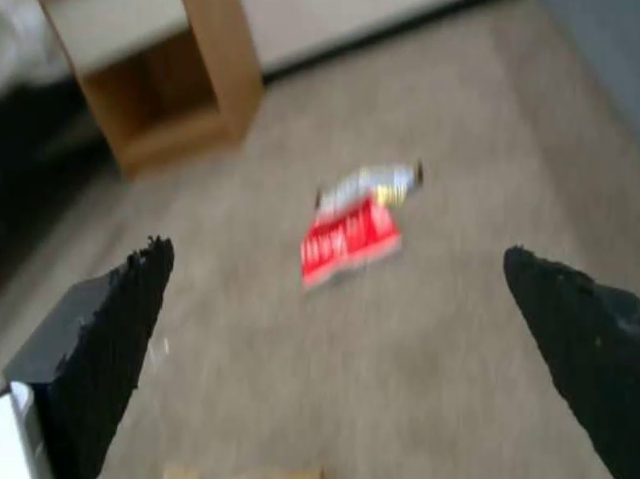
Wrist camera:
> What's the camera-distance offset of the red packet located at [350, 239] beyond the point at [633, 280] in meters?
0.171
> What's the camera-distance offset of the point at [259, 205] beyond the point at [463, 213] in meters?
0.223
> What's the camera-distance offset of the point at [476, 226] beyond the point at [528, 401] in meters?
0.196
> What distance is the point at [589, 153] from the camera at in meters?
0.655
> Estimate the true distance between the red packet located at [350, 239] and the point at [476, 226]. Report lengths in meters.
0.195
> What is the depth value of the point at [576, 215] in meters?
0.579
